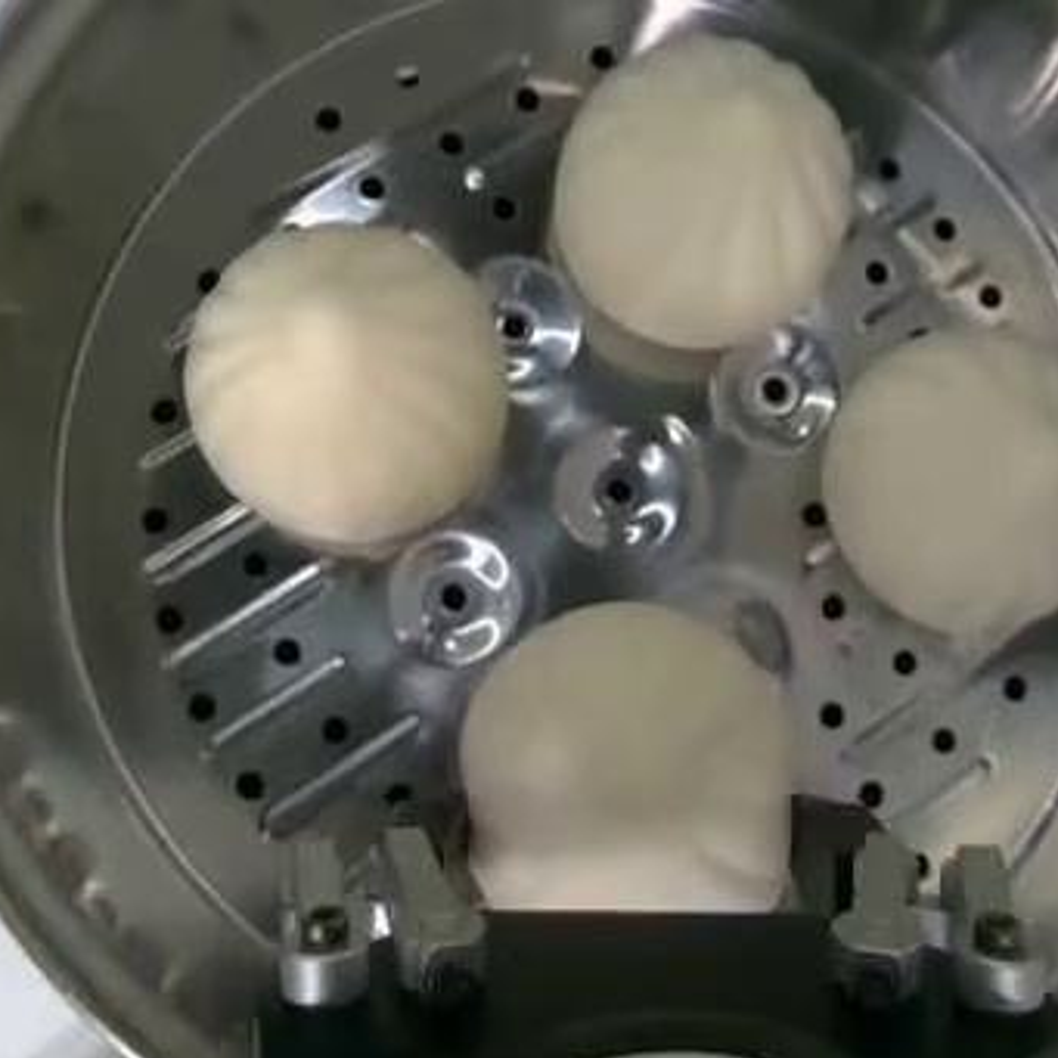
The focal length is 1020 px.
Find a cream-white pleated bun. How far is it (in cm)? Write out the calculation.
Location: (342, 380)
Endpoints: (184, 389), (504, 389)
Size in the image = 504 - 184 = 320 px
Real size ~ 7.2 cm
Distance from the camera = focal length * real size / size in the image = 1020 * 7.2 / 320 = 22.9 cm
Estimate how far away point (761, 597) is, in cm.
26.6
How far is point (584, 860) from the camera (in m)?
0.215
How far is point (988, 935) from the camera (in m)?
0.149
